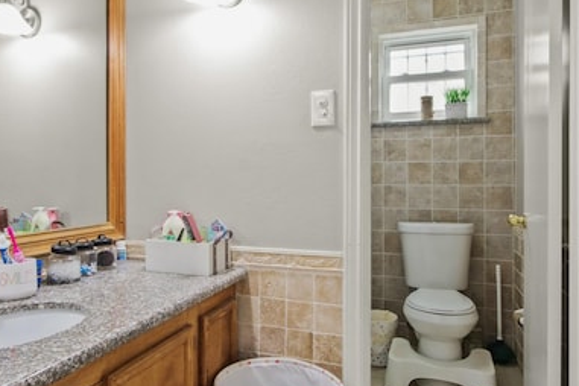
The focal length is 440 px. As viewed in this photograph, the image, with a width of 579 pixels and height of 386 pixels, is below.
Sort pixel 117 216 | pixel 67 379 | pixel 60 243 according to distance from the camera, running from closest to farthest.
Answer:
pixel 67 379
pixel 60 243
pixel 117 216

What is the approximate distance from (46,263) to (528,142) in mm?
1898

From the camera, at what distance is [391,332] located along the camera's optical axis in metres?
2.60

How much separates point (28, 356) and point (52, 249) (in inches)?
25.0

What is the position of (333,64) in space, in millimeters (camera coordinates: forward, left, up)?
(1489, -140, 431)

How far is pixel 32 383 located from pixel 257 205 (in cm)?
98

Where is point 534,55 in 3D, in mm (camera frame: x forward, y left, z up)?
(1765, -923, 525)

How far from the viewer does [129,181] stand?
1711mm

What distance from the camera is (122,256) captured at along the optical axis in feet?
5.42

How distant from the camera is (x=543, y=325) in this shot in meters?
1.57

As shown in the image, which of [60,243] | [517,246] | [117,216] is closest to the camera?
[60,243]

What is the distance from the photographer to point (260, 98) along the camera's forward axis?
1559mm

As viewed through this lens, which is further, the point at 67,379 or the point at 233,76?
the point at 233,76

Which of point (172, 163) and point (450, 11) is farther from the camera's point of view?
point (450, 11)

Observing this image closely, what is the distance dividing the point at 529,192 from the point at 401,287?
3.92 feet

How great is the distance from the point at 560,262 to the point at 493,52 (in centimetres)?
166

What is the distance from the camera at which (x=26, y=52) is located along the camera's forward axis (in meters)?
1.42

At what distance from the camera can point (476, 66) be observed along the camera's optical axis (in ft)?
9.02

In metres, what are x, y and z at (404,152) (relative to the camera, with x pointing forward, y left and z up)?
(2.84, -0.71, 0.25)

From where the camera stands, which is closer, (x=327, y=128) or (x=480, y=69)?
(x=327, y=128)

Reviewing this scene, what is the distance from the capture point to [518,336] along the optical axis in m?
2.55

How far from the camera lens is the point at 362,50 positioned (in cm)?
147

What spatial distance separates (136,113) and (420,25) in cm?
196
